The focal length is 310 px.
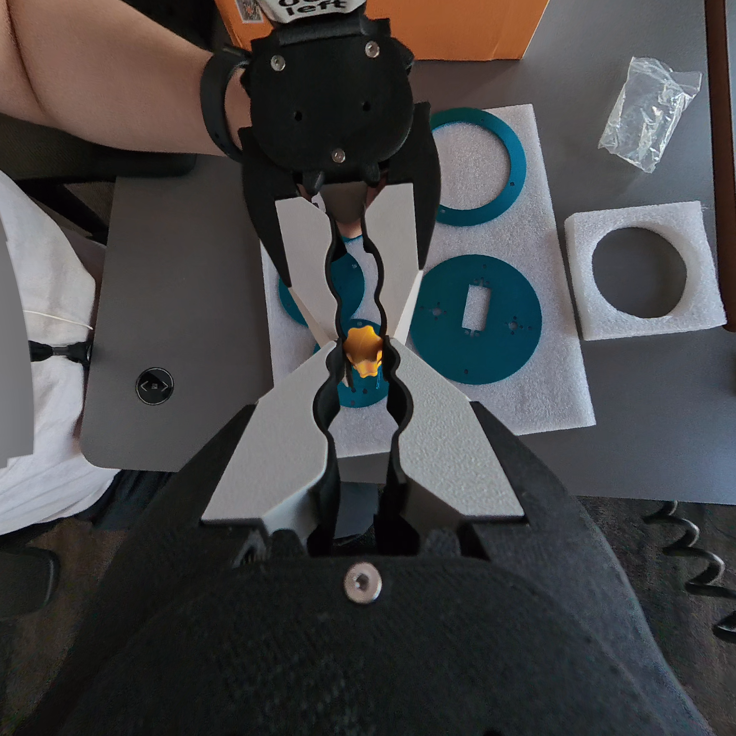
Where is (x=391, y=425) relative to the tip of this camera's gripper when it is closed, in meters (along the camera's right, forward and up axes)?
(0.023, 0.123, -0.065)

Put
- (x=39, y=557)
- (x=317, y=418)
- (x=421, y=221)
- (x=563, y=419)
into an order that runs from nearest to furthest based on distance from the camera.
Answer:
(x=317, y=418), (x=421, y=221), (x=563, y=419), (x=39, y=557)

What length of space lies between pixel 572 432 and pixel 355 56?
30.4 cm

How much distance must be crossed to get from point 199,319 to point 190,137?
0.148m

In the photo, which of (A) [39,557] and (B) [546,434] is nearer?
(B) [546,434]

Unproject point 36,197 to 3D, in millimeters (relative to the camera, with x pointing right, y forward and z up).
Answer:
(-510, 475, 262)

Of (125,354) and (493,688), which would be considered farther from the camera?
(125,354)

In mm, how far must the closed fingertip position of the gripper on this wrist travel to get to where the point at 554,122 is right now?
328

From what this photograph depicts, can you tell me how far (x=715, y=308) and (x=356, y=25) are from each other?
351mm

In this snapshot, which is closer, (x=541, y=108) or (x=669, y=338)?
(x=669, y=338)

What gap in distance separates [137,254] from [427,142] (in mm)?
294

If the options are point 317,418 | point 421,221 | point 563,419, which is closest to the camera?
point 317,418

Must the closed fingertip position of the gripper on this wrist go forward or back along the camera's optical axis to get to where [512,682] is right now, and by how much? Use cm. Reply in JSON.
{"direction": "back", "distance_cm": 11.3}

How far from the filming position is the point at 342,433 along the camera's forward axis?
276 mm

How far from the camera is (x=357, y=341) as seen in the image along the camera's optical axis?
0.132 m

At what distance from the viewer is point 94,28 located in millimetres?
223

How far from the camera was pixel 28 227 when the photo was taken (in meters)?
0.257

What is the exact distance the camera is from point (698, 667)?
2.885 ft

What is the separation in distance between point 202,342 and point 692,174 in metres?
0.491

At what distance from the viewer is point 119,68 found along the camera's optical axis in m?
0.231

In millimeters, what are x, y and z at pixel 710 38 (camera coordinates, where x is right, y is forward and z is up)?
(344, 310, 330)

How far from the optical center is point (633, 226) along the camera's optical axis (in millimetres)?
292

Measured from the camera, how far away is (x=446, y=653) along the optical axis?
0.141 feet

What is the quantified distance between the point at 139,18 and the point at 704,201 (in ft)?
1.630

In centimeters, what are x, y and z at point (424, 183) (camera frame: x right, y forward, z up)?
(2.7, 14.7, 8.8)

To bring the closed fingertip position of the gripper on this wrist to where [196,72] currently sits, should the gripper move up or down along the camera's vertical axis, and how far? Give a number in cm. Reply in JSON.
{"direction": "up", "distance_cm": 19.5}

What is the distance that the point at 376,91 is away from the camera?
0.134 metres
